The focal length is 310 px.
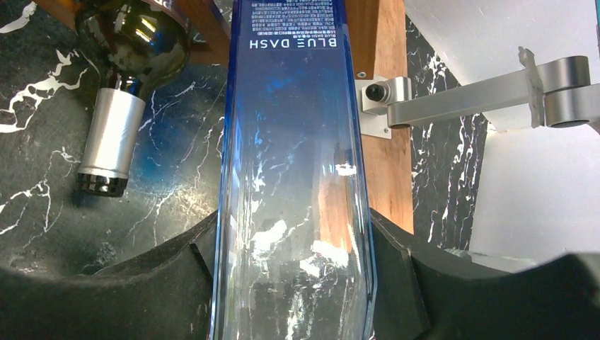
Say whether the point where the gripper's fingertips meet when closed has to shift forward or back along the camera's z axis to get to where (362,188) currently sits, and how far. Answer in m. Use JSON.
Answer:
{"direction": "back", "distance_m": 0.027}

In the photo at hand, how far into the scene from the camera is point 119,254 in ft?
0.89

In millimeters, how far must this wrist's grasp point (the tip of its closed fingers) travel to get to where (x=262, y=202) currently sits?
34

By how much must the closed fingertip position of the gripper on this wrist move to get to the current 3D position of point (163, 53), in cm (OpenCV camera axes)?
(-9.3, -10.2, 6.3)

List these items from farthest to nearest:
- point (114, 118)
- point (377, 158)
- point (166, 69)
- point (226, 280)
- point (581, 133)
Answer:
1. point (581, 133)
2. point (377, 158)
3. point (166, 69)
4. point (114, 118)
5. point (226, 280)

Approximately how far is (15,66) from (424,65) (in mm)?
606

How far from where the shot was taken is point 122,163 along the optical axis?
0.20m

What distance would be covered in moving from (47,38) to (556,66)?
0.45 meters

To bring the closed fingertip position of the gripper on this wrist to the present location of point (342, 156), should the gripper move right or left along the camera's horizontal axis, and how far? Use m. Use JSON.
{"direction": "right", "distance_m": 0.019}

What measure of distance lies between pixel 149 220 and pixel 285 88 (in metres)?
0.22

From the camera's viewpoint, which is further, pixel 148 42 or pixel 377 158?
pixel 377 158

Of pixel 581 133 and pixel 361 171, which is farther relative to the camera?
pixel 581 133

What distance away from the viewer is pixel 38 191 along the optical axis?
241 mm

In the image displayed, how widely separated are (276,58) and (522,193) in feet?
2.33

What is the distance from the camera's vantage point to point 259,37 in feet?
0.48

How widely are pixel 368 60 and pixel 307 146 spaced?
131 mm

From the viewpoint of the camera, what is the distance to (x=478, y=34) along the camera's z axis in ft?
1.93

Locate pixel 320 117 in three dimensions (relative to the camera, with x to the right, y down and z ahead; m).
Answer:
(0.009, -0.024, 0.132)

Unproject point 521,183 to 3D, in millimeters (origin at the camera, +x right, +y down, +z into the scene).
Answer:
(481, 22, 661)

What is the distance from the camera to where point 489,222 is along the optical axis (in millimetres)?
669

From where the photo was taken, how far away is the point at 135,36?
20.1cm

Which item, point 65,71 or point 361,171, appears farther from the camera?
point 65,71

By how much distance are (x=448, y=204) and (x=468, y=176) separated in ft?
0.38

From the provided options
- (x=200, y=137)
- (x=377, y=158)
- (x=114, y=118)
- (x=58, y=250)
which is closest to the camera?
(x=114, y=118)

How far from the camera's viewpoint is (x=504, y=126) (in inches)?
29.51

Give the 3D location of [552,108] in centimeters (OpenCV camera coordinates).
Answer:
(23.6, -6.1, 28.4)

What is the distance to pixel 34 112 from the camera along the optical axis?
24.4cm
